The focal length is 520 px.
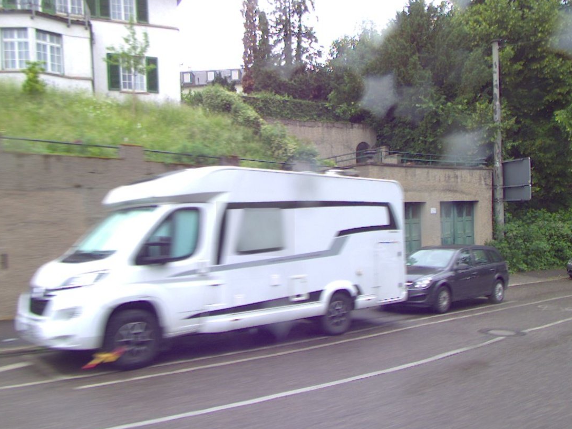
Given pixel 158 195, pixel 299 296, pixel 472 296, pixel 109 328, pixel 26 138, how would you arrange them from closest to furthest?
pixel 109 328 → pixel 158 195 → pixel 299 296 → pixel 26 138 → pixel 472 296

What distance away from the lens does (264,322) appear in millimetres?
7816

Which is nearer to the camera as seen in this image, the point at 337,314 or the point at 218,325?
the point at 218,325

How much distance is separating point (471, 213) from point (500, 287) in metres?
8.69

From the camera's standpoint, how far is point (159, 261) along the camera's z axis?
6.67 metres

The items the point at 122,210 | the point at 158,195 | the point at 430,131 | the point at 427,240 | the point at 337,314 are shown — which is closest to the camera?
the point at 158,195

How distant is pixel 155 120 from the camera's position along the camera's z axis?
18.6m

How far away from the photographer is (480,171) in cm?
2178

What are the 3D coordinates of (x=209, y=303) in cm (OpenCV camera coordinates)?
(-107, 119, 716)

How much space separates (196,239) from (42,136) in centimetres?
796

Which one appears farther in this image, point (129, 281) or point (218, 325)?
point (218, 325)

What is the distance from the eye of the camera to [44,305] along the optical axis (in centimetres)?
663

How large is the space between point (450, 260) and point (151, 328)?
25.8 ft

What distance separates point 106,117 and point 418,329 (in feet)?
41.6

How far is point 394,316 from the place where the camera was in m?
10.7

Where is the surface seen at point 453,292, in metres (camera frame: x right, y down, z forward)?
(3.89, 1.76, 12.16)

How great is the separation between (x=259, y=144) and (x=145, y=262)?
44.8ft

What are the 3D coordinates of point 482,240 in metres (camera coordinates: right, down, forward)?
(8.14, 1.04, 21.79)

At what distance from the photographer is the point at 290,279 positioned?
814 cm

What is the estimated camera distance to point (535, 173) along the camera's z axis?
25.9 metres

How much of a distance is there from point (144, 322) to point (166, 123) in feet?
44.7

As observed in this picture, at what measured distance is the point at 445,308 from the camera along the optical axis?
11.8 meters

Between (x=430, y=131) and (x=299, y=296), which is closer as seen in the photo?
(x=299, y=296)
